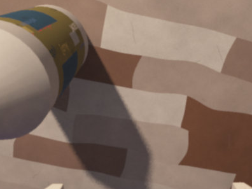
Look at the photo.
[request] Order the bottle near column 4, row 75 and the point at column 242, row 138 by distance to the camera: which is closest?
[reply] The bottle near column 4, row 75
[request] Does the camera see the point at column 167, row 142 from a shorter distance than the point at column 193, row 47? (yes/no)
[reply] No
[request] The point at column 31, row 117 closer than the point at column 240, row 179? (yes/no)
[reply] Yes
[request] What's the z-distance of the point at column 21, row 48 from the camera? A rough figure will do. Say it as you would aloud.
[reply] One hundred thirty-three millimetres
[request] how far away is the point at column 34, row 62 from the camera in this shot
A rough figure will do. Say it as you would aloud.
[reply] One hundred thirty-six millimetres
